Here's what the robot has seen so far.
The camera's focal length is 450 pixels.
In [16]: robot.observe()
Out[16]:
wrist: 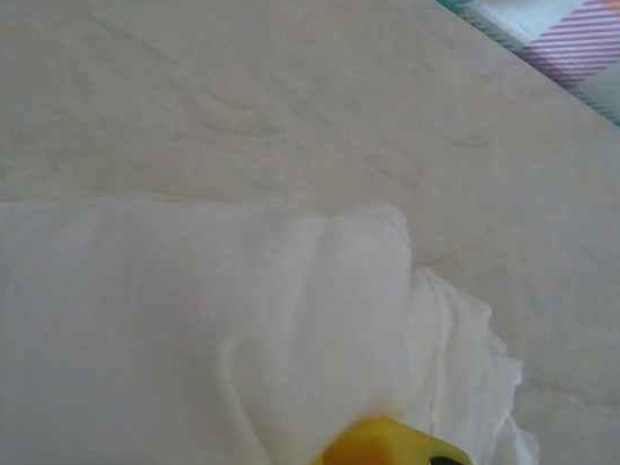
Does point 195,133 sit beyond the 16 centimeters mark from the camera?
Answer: Yes
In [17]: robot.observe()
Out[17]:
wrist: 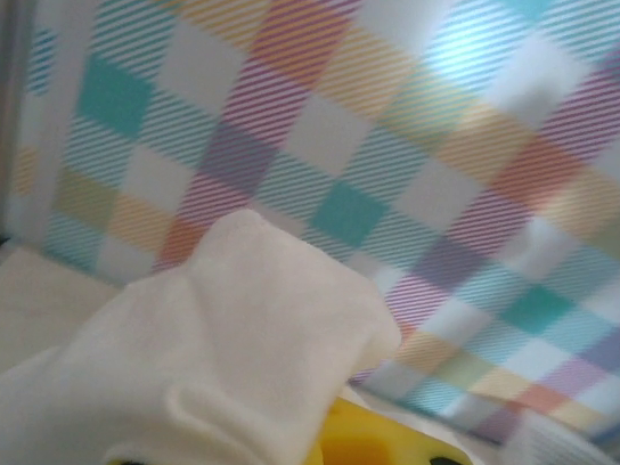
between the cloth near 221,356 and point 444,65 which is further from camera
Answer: point 444,65
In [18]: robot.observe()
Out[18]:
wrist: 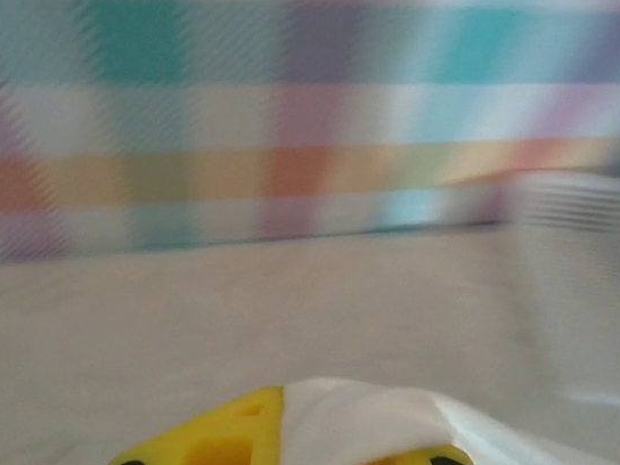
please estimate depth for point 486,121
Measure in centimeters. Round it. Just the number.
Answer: 59
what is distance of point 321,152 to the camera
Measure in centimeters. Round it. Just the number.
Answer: 56
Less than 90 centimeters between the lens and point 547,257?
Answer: Yes
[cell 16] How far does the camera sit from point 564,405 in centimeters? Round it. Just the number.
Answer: 44
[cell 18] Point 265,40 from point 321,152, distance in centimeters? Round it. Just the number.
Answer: 17
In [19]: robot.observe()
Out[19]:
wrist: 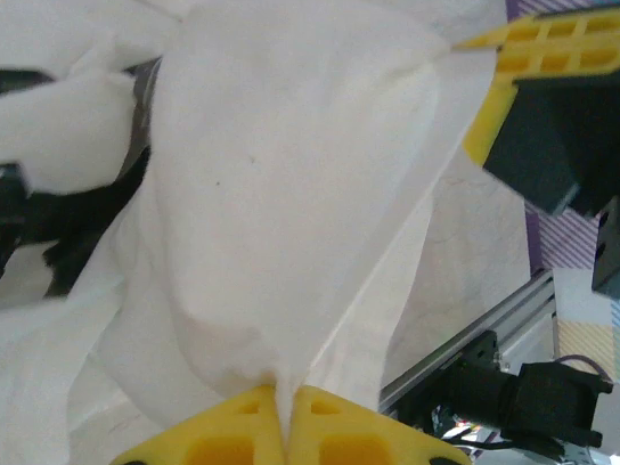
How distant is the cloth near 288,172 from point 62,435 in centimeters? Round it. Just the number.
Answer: 22
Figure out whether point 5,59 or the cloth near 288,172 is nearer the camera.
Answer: cloth near 288,172
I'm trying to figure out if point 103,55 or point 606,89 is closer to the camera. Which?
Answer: point 606,89
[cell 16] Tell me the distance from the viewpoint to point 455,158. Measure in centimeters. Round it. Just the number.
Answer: 45
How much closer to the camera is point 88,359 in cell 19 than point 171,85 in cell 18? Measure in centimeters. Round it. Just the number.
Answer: 20
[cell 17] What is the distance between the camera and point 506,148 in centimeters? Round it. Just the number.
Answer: 57
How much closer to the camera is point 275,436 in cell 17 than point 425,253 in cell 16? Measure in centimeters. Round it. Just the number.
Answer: 34
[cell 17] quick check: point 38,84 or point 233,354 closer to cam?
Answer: point 233,354
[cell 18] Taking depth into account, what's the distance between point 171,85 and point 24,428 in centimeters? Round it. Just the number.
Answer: 39
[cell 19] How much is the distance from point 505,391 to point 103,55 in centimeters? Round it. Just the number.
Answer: 45
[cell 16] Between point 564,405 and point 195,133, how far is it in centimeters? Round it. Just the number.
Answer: 42
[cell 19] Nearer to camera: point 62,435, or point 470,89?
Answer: point 470,89
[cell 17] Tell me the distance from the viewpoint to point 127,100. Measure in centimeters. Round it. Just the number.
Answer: 56
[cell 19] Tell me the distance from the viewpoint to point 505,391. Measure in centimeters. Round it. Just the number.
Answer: 45
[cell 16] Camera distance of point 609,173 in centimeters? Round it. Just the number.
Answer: 54
